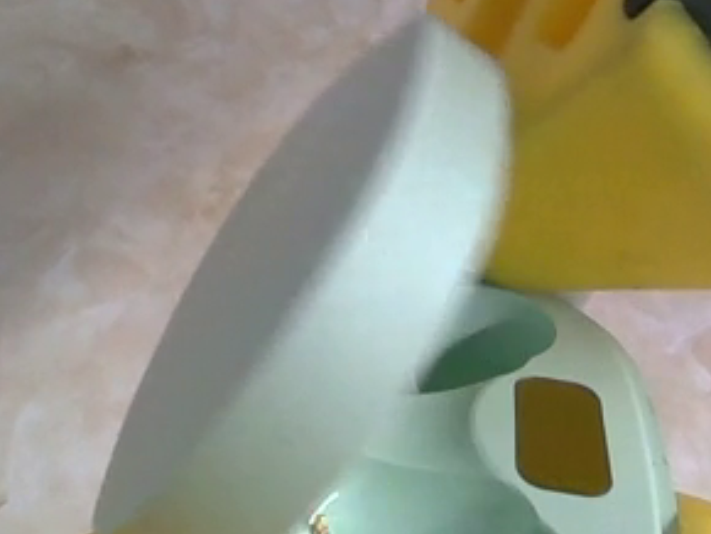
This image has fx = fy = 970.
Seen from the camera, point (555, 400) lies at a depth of 9cm.
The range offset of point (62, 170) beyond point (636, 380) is 27cm.
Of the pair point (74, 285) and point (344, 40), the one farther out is point (344, 40).
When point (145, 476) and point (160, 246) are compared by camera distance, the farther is point (160, 246).
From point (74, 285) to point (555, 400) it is 27cm.
